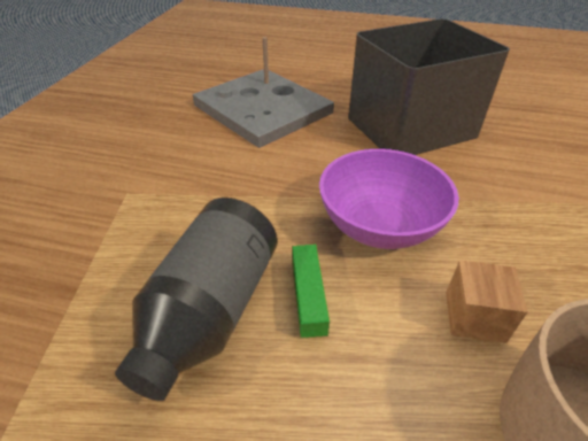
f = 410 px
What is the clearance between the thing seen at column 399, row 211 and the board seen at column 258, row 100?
10.9cm

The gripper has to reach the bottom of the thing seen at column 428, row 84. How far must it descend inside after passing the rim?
9.2cm

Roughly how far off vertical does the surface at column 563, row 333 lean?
2°

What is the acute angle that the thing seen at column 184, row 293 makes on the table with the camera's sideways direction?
71°

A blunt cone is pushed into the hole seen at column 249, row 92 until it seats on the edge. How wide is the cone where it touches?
2.4cm

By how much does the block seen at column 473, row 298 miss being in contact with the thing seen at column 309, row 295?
8.1cm

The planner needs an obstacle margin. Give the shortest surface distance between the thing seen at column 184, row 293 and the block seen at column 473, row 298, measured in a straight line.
12.3cm

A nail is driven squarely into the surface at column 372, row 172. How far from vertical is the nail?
60°

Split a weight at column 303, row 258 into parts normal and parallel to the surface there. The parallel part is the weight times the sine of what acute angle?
0°

